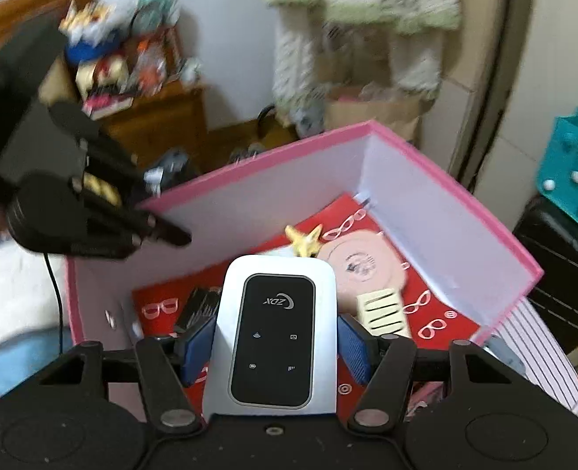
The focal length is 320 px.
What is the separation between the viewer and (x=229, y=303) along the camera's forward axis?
14.0 centimetres

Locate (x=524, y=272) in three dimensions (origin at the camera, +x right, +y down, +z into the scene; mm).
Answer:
(174, 25, 195)

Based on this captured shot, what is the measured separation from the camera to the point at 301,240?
31.8cm

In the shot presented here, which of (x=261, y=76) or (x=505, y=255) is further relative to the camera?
(x=261, y=76)

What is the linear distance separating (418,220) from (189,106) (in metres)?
0.947

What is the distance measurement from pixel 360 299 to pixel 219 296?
12.5 centimetres

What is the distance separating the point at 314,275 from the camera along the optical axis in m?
0.152

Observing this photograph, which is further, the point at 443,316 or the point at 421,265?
the point at 421,265

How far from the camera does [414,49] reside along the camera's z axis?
91.2 cm

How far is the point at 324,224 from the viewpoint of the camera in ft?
1.105

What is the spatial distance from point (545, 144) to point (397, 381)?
3.032 ft

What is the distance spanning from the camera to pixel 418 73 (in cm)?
96.6

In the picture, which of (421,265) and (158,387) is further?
(421,265)

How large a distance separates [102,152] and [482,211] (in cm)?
28.2

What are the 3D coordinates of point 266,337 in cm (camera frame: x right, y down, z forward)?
(-0.9, 4.1, 12.8)

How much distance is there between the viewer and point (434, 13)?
2.320 feet

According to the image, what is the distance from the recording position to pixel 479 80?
0.860 meters

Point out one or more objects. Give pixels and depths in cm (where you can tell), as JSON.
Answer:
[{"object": "black suitcase", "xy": [565, 265]}, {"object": "open pink box", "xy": [281, 153], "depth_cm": 26.7}, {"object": "white pocket router", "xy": [274, 340], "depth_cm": 12.7}]
